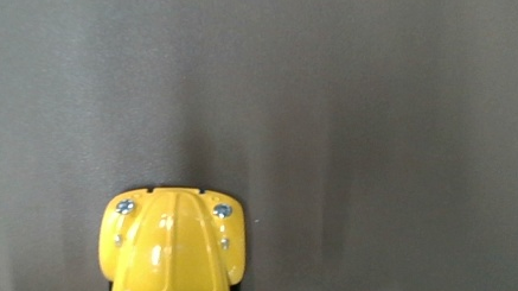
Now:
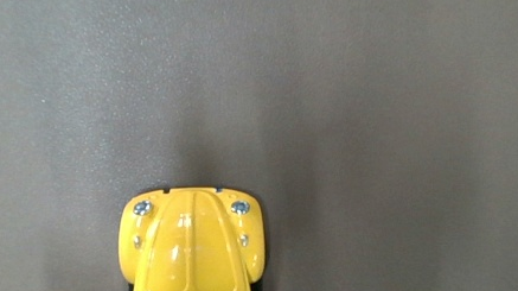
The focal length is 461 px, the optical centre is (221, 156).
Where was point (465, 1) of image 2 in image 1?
out of view
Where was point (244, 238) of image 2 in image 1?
moved
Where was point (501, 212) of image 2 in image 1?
out of view
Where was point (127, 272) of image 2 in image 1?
moved
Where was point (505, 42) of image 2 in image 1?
out of view
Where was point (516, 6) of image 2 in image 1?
out of view
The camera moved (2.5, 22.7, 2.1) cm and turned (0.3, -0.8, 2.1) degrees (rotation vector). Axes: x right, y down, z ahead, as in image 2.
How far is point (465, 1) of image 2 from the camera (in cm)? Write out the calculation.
Same point in image 1: out of view, so can't triangulate
Depth ≈ 15.6 cm
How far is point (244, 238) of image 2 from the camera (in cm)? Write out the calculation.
Same point in image 1: it moved, so can't triangulate
Depth ≈ 14.2 cm
